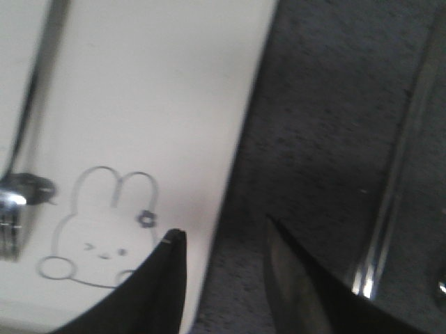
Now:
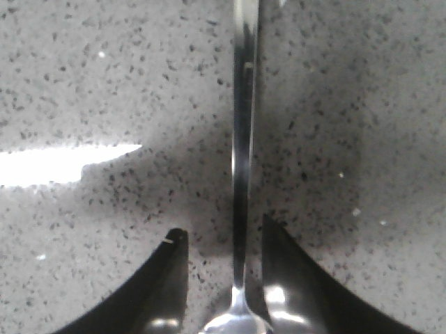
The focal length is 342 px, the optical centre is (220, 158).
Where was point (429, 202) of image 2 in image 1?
out of view
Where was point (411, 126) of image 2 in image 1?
out of view
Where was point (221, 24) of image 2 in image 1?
out of view
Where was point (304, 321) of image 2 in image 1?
on the gripper
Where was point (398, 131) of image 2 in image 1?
out of view
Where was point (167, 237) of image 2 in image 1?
on the gripper
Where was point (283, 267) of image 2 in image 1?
on the gripper
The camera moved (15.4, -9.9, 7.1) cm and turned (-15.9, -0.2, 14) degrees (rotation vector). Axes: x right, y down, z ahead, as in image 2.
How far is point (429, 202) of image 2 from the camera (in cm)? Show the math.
Same point in image 1: out of view, so can't triangulate
Estimated depth ≈ 13.8 cm
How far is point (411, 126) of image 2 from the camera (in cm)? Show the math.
Same point in image 1: out of view, so can't triangulate
Estimated depth ≈ 12.9 cm
